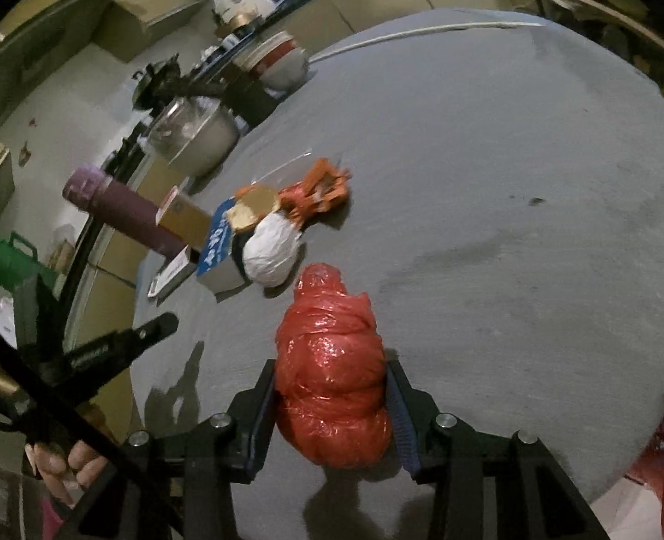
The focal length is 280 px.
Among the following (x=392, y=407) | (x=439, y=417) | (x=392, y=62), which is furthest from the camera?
(x=392, y=62)

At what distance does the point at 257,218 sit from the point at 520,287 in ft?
0.624

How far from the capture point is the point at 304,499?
12.9cm

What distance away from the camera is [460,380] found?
12.0cm

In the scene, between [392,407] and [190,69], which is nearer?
[392,407]

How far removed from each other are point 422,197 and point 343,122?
0.547ft

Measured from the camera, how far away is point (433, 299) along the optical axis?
0.147 meters

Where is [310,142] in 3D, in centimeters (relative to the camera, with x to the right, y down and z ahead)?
(-2.5, -15.2, 31.3)

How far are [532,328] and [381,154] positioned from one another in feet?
0.594

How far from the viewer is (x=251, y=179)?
35.9 cm

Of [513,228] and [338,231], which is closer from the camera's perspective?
[513,228]

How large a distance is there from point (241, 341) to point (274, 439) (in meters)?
0.089

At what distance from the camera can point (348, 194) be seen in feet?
0.744

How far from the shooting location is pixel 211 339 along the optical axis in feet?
0.822

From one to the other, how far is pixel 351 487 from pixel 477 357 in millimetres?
96

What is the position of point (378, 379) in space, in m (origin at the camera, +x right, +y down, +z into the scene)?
(0.017, 0.040, 0.098)

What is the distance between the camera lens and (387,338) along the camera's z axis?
0.153 m

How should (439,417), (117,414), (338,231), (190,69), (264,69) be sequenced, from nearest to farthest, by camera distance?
(439,417), (338,231), (264,69), (117,414), (190,69)

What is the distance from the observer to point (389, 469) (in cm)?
11.6

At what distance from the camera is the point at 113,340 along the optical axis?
15.0 cm

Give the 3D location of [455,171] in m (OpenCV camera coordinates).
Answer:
(0.085, -0.069, 0.176)

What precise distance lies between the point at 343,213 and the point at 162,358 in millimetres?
283

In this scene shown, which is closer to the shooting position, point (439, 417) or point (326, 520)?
point (439, 417)
